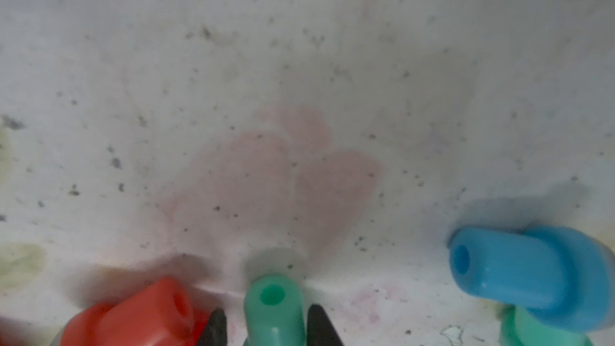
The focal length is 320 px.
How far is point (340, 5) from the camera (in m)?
0.06
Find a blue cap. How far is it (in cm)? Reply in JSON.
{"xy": [548, 269], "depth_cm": 8.7}
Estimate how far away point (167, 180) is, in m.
0.08
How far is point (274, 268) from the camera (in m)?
0.10
